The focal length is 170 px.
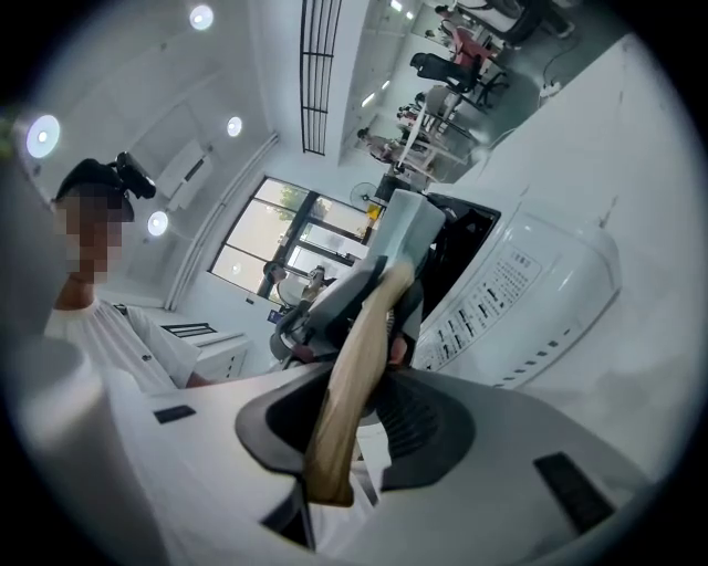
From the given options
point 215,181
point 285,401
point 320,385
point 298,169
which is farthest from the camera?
point 298,169

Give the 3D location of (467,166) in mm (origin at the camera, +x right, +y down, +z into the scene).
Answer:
(1388, -1402, 1597)

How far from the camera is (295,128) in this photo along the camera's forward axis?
390.4cm

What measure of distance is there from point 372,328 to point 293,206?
5496 millimetres

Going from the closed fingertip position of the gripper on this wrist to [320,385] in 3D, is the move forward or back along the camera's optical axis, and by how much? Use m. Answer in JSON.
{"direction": "back", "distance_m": 0.030}

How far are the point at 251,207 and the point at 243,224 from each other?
0.63 metres

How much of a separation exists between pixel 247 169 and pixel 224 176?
0.76 m

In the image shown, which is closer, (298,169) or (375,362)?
(375,362)

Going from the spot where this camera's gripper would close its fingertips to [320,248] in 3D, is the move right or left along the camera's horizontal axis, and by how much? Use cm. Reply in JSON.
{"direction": "left", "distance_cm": 99.0}

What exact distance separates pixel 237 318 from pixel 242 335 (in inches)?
17.80

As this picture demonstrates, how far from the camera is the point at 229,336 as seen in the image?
321.5cm

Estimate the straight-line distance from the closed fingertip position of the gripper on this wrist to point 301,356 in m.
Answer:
0.09

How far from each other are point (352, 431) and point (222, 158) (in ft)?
19.02

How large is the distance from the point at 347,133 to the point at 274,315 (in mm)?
5518

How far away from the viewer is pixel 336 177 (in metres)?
4.78

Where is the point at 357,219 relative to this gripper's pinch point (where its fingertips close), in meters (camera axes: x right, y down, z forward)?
(0.095, -1.895, 4.824)

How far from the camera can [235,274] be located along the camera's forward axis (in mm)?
4109

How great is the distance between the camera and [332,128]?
12.088 ft

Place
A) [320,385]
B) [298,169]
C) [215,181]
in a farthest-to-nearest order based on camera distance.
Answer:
[298,169] → [215,181] → [320,385]

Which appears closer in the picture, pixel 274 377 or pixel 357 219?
pixel 274 377

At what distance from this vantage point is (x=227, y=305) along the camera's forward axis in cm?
374.3

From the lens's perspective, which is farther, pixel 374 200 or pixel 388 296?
pixel 374 200

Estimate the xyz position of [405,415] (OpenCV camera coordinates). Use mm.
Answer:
(25, 66, 67)

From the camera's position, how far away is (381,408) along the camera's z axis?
89mm

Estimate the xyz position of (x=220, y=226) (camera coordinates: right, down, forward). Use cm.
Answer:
(-385.1, -153.9, 391.5)

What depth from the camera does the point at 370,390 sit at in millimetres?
79

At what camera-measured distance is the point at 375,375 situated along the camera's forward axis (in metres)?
0.08
